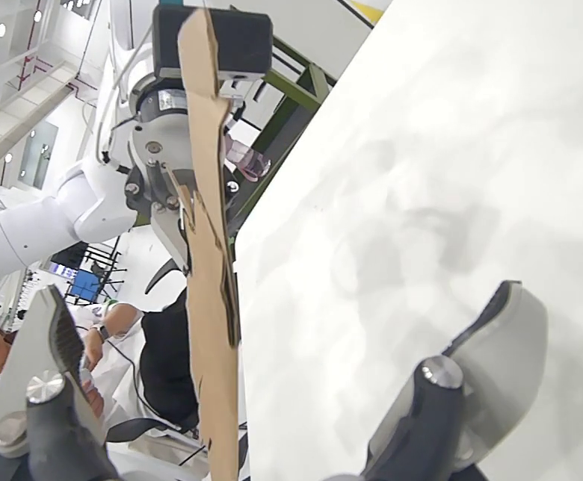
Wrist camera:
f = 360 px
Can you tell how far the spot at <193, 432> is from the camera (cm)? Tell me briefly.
I'd estimate 96.5cm.
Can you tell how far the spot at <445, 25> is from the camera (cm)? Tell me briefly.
I'd estimate 42.4cm.
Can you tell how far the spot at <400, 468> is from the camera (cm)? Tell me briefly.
I'd estimate 6.5cm.
